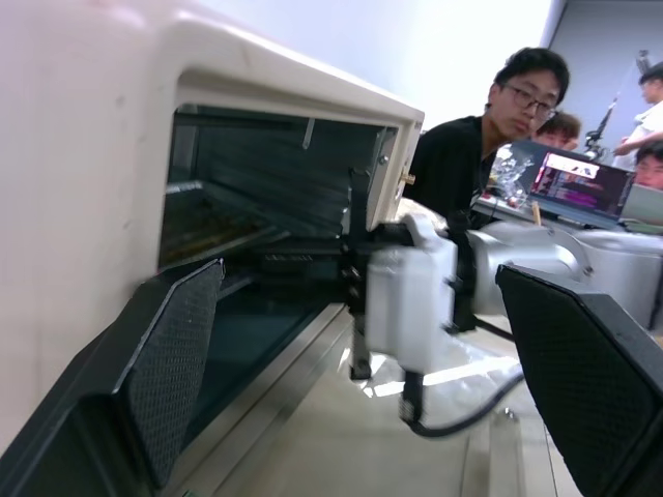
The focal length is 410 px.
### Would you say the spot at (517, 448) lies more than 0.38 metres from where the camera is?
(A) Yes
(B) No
(B)

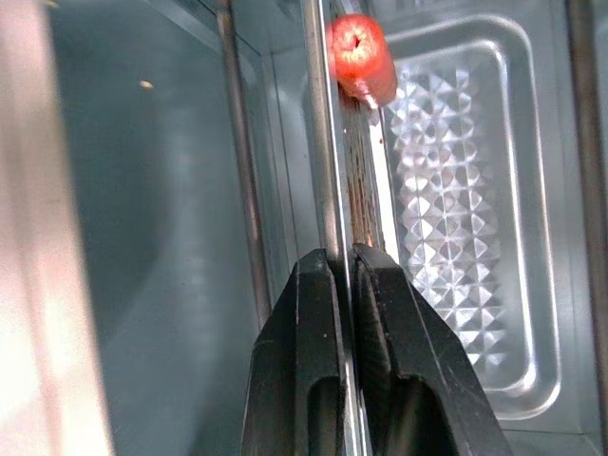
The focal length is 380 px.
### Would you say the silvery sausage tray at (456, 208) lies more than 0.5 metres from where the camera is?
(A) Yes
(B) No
(B)

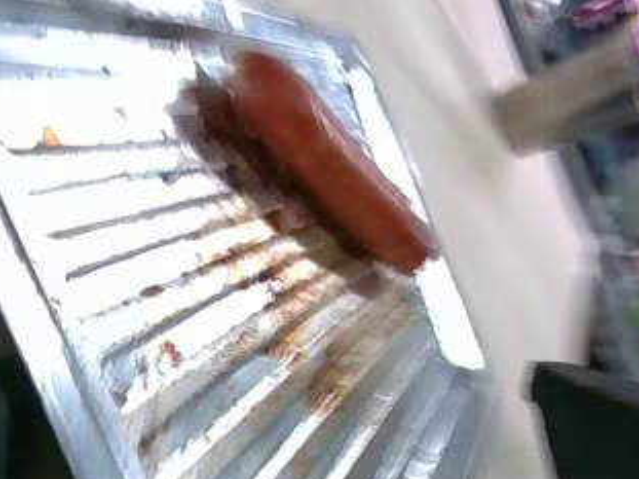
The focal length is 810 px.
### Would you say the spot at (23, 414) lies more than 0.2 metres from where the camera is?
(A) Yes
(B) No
(B)

